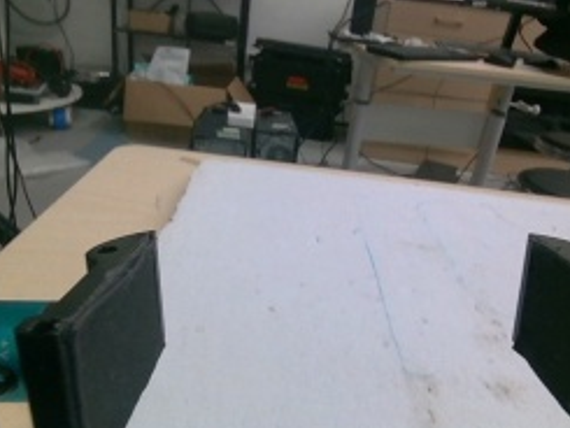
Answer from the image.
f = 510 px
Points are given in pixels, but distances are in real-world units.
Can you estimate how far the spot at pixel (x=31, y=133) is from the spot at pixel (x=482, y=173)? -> I'd say 2.11 m.
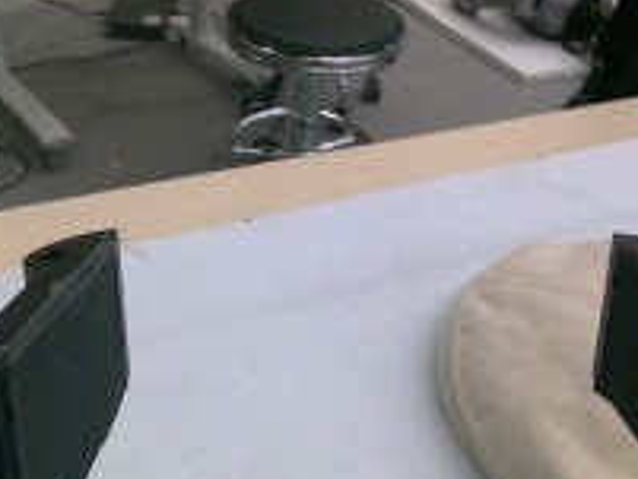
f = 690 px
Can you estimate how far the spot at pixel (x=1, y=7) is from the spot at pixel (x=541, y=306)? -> I'd say 2.35 m.
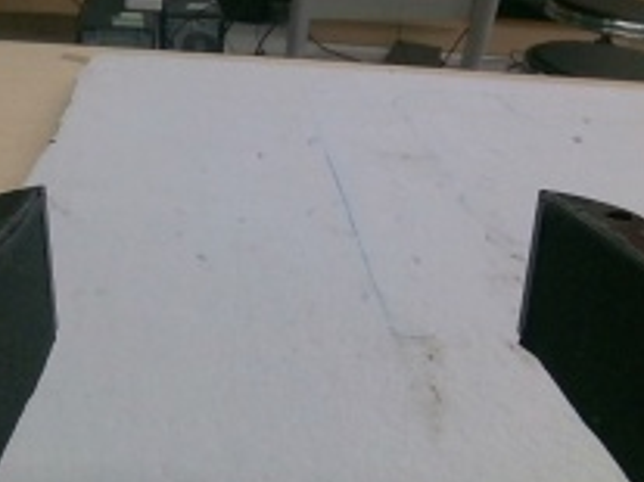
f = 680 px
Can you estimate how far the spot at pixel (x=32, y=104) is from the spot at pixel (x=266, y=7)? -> I'd say 2.57 m.
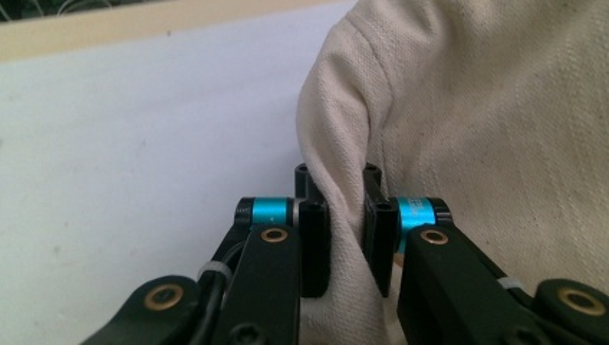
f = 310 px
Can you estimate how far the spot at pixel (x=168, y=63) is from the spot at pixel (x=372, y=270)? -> I'd say 0.19 m.
